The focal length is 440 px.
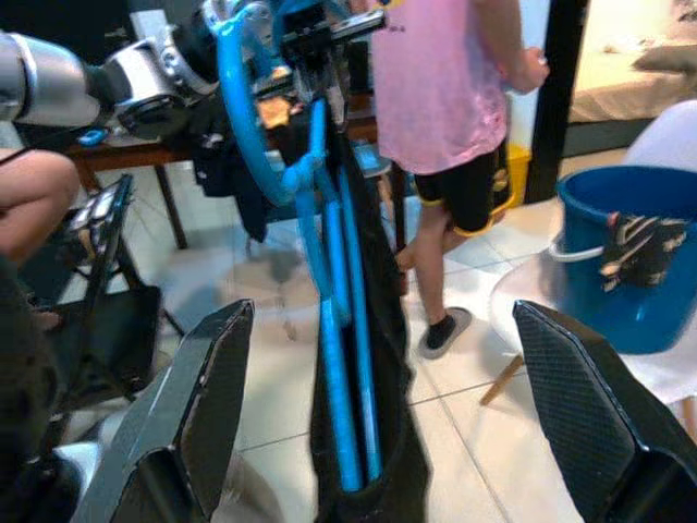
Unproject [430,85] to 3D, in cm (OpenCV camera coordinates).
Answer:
(15.9, -32.4, 84.2)

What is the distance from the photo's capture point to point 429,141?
88.3 centimetres

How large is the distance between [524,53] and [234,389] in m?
0.883

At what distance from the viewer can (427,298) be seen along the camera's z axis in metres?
1.122

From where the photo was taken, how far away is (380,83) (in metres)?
0.911

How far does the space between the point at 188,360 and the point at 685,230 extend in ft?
2.410

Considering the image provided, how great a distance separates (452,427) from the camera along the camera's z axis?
3.590 ft

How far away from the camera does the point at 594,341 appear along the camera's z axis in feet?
0.276

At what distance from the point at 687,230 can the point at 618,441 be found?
703 millimetres

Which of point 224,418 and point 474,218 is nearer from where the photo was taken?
point 224,418

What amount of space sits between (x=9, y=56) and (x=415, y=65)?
686 mm

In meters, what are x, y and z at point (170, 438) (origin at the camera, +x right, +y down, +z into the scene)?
(-0.027, 0.028, 0.067)

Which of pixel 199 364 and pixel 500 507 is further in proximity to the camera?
pixel 500 507

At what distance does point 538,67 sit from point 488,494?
0.886 meters

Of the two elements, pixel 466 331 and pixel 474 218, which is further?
pixel 466 331

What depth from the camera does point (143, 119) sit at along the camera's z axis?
38.0cm

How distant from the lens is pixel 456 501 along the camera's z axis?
0.933m

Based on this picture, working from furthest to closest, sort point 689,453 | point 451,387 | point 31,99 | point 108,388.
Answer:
1. point 451,387
2. point 108,388
3. point 31,99
4. point 689,453

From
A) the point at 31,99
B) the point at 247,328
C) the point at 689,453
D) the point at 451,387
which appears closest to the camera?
the point at 689,453

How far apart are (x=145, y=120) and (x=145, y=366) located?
0.692 metres

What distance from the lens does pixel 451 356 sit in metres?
1.301

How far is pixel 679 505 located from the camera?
0.215 ft

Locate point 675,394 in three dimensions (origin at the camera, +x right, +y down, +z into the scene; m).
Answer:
(0.511, 0.220, 0.678)
